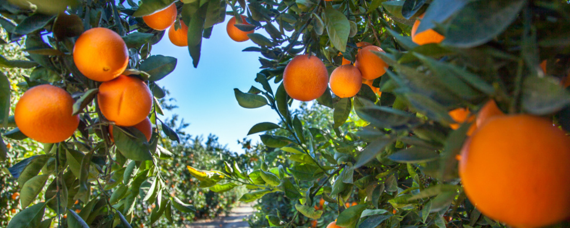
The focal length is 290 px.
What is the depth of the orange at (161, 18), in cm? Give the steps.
Opposite edges: (144, 22), (176, 8)
True size ≈ 10.5 cm
Size in pixels = sqrt((176 - 144)^2 + (22 - 8)^2) = 35 px
Depth = focal length * true size / size in pixels = 290 * 10.5 / 35 = 87.0 cm
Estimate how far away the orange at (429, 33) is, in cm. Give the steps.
Opposite edges: (417, 17), (439, 43)
True size ≈ 5.8 cm
Size in pixels = sqrt((439 - 417)^2 + (43 - 17)^2) = 34 px
Depth = focal length * true size / size in pixels = 290 * 5.8 / 34 = 49.5 cm
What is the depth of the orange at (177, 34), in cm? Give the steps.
Opposite edges: (179, 19), (179, 46)
True size ≈ 10.0 cm
Size in pixels = 46 - 19 = 27 px
Depth = focal length * true size / size in pixels = 290 * 10.0 / 27 = 107.4 cm
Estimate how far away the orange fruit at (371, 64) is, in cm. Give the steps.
Opposite edges: (371, 45), (371, 80)
True size ≈ 10.2 cm
Size in pixels = 80 - 45 = 35 px
Depth = focal length * true size / size in pixels = 290 * 10.2 / 35 = 84.5 cm
